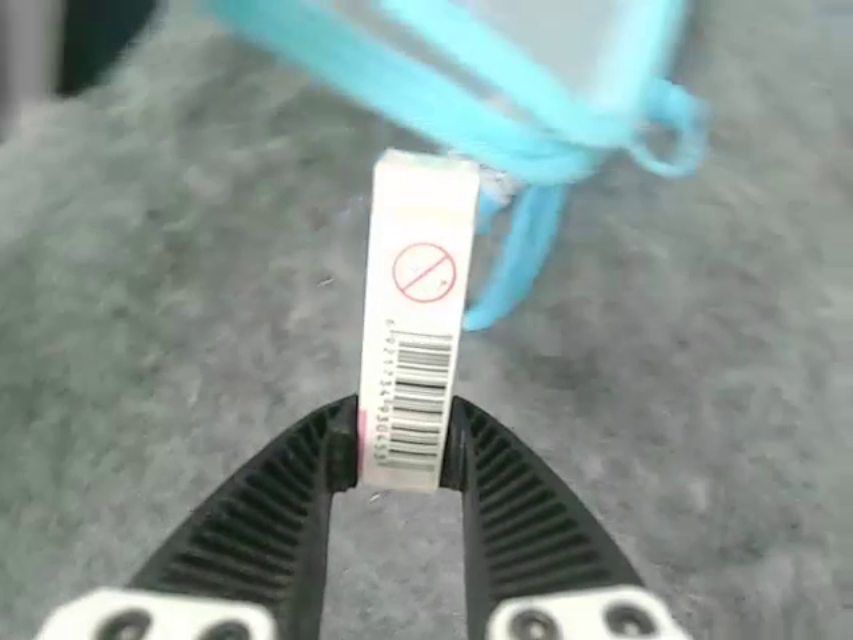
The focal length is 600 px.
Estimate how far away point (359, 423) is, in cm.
11.8
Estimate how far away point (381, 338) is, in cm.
10.9
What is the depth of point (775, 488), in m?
0.23
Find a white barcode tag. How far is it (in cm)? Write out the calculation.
Location: (416, 334)
Opposite edges: (364, 317), (459, 325)
Size in the image = √((459 - 364)² + (325 - 317)²) = 95 px
True size ≈ 1.7 cm
Distance = focal length × true size / size in the image = 600 × 1.7 / 95 = 10.7 cm
